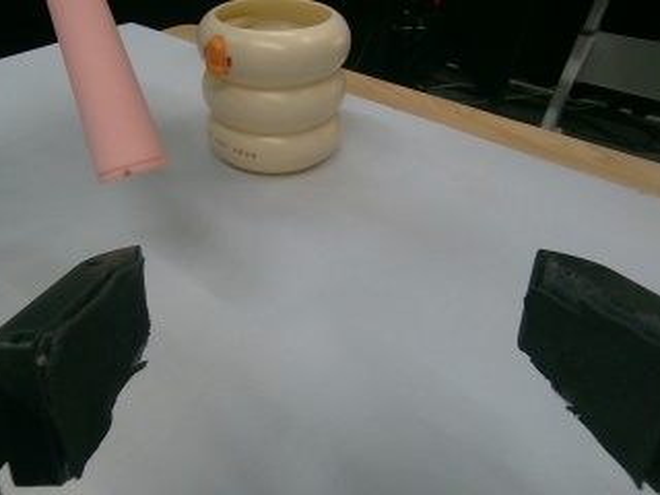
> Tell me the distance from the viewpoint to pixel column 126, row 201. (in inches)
11.5 inches
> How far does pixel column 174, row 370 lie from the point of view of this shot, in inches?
8.0 inches
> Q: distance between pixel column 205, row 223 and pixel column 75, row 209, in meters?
0.090 meters
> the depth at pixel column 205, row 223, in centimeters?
28.0 centimeters
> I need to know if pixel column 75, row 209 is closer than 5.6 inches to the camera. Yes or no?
No
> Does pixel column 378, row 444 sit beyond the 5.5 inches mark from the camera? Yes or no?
Yes
